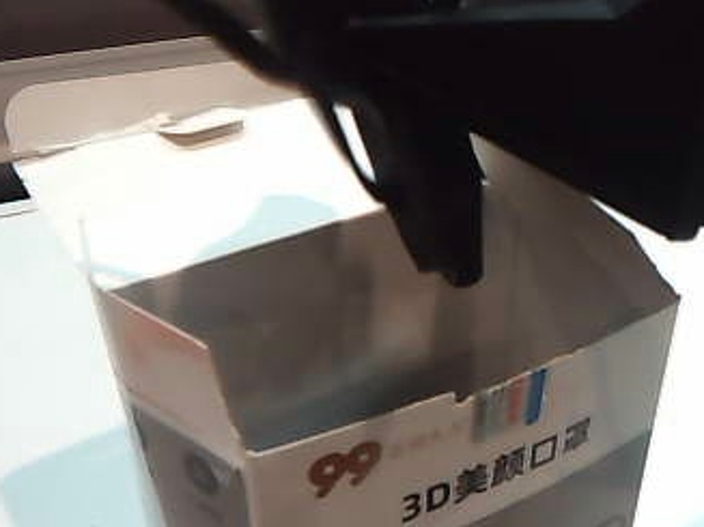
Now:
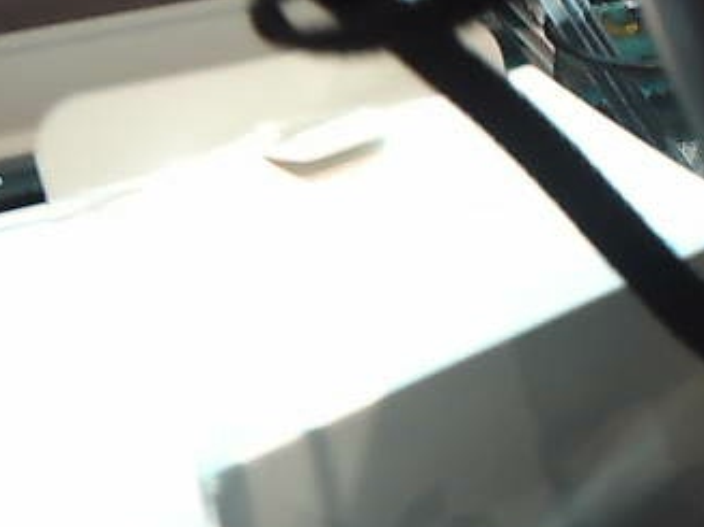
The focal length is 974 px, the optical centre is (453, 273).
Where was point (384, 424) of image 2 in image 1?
[214, 281]
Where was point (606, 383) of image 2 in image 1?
[371, 278]
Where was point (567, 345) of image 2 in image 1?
[339, 246]
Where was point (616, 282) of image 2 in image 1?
[372, 208]
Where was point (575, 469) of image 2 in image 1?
[356, 339]
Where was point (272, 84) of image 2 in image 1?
[168, 87]
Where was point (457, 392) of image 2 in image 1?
[264, 267]
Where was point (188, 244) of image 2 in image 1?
[102, 180]
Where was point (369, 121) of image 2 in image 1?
[234, 114]
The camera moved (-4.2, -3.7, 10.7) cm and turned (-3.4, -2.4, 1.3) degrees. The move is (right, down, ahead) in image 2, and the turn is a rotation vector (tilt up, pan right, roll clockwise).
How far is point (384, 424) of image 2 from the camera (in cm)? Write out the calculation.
In image 1: (214, 281)
Lens distortion: small
Without the rotation = (214, 281) rotated by (3.4, 2.4, -1.3) degrees = (256, 228)
Disparity in y = 228 - 424 = -196 px
Pixels from centre = 228 - 273 = -45 px
Depth = (focal length * move down - pixels from centre * move ahead) / disparity = (974 * (-3.7) - (-45) * 10.7) / (-196) = (-3603.8 - (-481.5)) / (-196) = -3122.3 / (-196) = 15.9 cm
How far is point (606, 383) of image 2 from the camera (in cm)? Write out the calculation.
In image 1: (371, 278)
Lens distortion: small
Without the rotation = (371, 278) rotated by (3.4, 2.4, -1.3) degrees = (411, 222)
Disparity in x = 411 - 606 = -195 px
Pixels from centre = 411 - 453 = -42 px
Depth = (focal length * move right - pixels from centre * move ahead) / disparity = (974 * (-4.2) - (-42) * 10.7) / (-195) = (-4090.8 - (-449.4)) / (-195) = -3641.4 / (-195) = 18.7 cm
